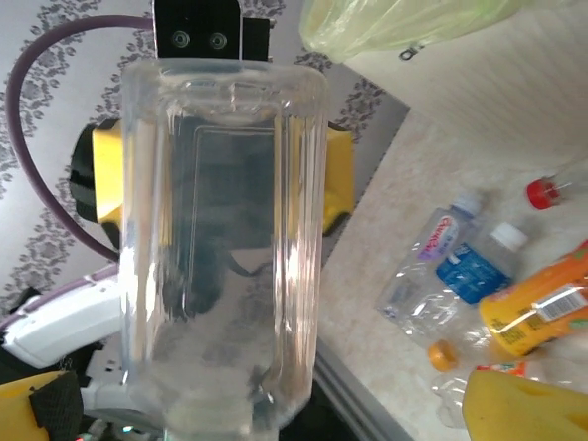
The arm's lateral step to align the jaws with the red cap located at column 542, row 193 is 273 millimeters to the right.
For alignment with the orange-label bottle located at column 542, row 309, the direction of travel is right.
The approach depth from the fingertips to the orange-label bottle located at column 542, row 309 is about 196 millimeters.
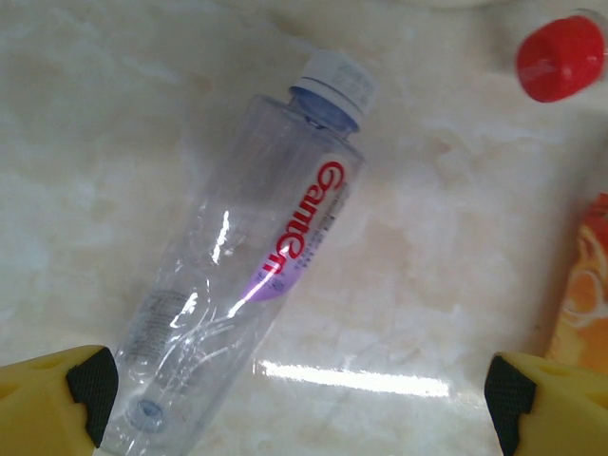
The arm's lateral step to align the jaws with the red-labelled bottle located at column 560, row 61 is 99 millimeters to the right.
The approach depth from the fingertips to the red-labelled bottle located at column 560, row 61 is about 86 millimeters.
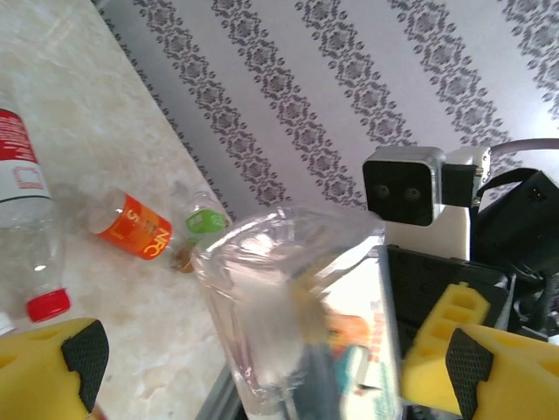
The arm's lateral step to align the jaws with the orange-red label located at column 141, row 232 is 155 millimeters to the left.
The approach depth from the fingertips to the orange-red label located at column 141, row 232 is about 273 millimeters.
